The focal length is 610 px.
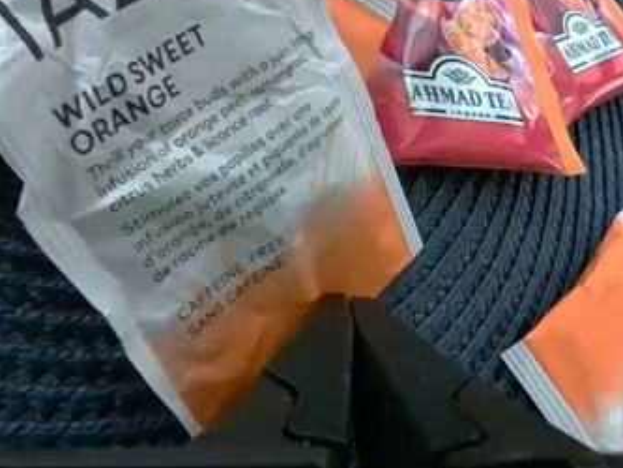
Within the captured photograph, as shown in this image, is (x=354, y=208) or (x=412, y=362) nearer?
(x=412, y=362)

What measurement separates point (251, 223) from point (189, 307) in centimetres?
1.5

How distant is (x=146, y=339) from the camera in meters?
0.087

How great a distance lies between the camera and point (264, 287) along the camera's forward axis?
9.3 centimetres

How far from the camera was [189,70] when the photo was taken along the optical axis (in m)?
0.086

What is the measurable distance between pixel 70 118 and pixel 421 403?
0.191 ft

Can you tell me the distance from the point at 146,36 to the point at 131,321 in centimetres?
4.0

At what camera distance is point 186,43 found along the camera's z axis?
0.086 meters

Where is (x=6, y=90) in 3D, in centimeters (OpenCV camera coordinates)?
(-4.0, -1.9, 7.9)

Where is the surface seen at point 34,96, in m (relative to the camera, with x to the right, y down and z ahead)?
(-0.037, -0.018, 0.080)

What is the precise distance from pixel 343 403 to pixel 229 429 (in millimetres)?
13

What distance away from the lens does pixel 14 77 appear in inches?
3.11

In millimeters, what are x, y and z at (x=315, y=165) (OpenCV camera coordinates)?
(1, -11, 95)

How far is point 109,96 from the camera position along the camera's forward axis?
83 millimetres

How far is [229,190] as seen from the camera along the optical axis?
3.49 inches

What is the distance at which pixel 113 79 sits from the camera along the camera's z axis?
0.083 m

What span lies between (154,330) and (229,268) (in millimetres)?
14

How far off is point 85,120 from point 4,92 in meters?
0.011

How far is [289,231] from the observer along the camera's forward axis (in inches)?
3.69
